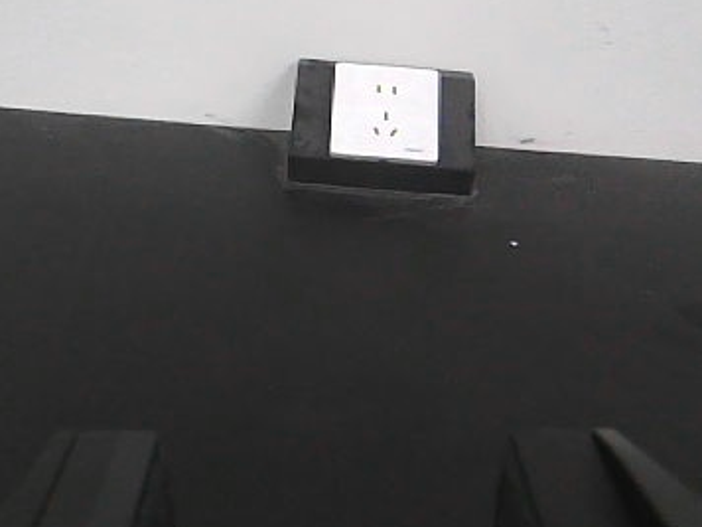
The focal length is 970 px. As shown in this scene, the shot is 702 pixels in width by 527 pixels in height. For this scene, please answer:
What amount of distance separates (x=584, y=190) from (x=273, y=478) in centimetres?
40.3

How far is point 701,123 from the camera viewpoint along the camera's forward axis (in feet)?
2.741

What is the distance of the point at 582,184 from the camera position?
2.633ft

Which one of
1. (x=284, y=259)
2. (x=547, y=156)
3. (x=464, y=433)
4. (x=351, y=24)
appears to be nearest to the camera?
(x=464, y=433)

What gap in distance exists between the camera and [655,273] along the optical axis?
70.4cm

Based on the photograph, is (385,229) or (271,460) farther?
(385,229)

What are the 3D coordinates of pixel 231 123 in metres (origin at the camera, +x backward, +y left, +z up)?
(-0.834, 0.103, 0.121)

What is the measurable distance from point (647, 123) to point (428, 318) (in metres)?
0.323

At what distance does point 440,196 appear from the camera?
766 mm

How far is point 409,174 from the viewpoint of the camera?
75.8cm

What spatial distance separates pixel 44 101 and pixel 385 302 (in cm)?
37.1

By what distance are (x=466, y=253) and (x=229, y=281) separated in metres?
0.174

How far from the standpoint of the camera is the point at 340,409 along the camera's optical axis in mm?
559

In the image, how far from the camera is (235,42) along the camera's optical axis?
0.793 meters

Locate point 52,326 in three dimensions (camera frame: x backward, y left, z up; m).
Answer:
(-0.595, 0.183, -0.039)

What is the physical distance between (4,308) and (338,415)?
0.728 ft

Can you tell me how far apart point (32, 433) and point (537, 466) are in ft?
1.513

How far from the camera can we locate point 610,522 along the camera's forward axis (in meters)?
0.098

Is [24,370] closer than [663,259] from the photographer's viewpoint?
Yes

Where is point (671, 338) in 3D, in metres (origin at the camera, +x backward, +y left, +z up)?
(-0.642, -0.208, -0.049)

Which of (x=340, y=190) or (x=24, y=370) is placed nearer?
(x=24, y=370)

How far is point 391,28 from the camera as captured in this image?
0.786m

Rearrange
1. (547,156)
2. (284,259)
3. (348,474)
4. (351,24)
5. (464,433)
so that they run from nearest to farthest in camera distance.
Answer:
(348,474) → (464,433) → (284,259) → (351,24) → (547,156)
